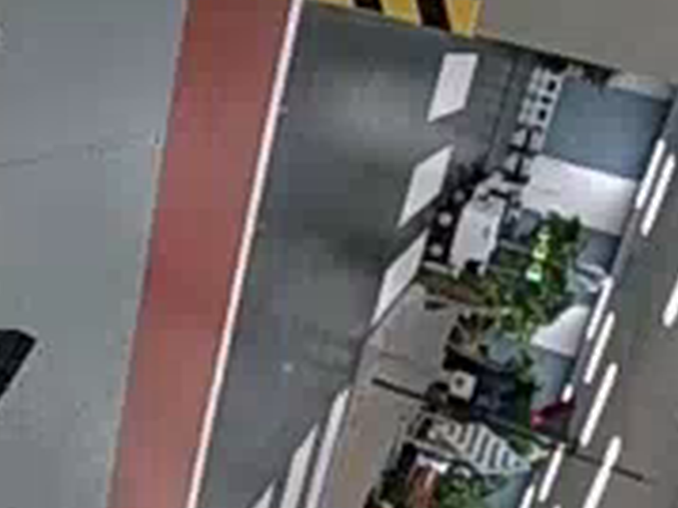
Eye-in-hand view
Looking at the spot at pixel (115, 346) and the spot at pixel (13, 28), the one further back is the spot at pixel (115, 346).
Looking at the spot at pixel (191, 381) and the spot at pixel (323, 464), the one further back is the spot at pixel (323, 464).
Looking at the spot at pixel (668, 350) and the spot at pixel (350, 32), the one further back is the spot at pixel (668, 350).
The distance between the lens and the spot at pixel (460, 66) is 7.5m.
